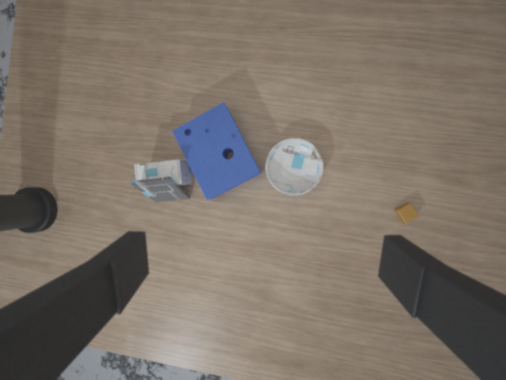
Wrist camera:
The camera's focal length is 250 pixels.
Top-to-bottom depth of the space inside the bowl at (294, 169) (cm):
2.3
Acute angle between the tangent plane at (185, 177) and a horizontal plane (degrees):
90
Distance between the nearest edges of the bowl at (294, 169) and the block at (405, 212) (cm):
14.0
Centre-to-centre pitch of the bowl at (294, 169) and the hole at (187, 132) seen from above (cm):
19.0
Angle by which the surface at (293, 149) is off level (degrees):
28
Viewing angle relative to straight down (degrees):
6
